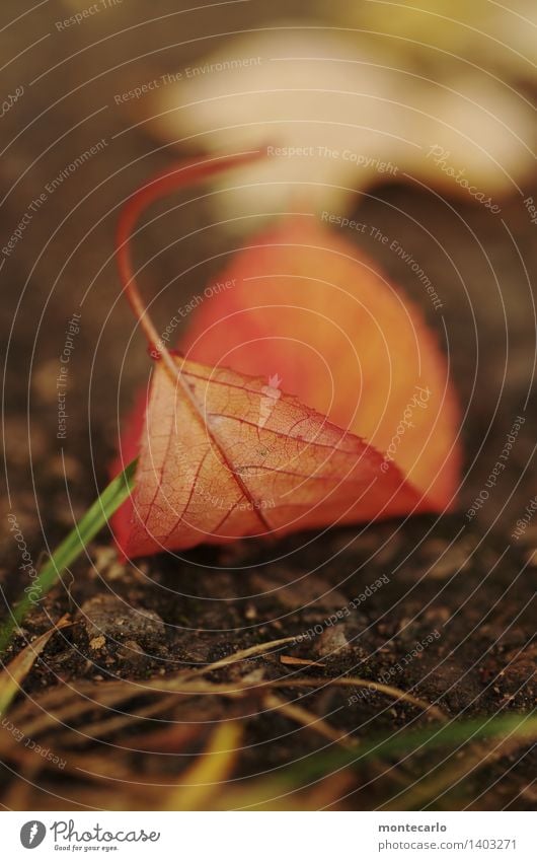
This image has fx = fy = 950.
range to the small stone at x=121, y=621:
11 cm.
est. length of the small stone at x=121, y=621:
1 cm.
